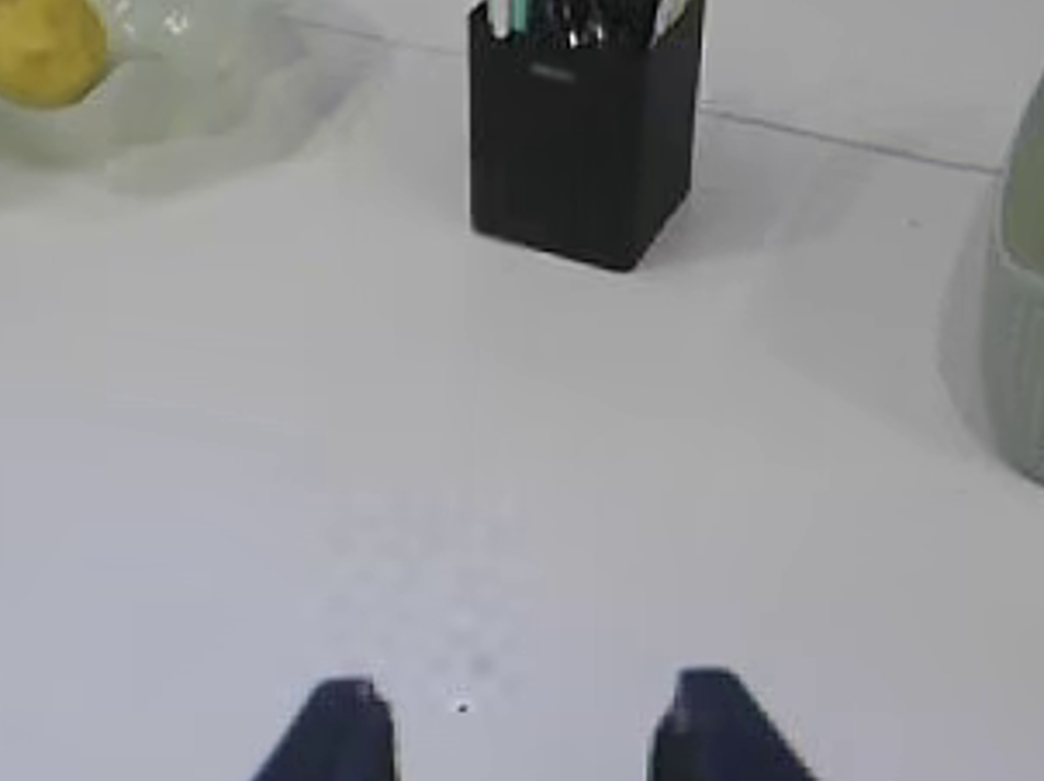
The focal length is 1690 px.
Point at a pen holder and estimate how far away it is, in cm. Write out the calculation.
Location: (582, 133)
Endpoints: (470, 136), (691, 132)
Apparent size = sqrt((691 - 470)**2 + (136 - 132)**2) = 221 px
Physical size ~ 9.2 cm
Distance from the camera = focal length * physical size / apparent size = 1690 * 9.2 / 221 = 70.4 cm
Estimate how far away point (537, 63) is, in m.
0.652
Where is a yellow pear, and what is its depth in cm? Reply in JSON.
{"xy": [22, 36], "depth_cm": 75.1}
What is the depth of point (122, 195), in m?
0.742
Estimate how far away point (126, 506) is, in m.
0.590
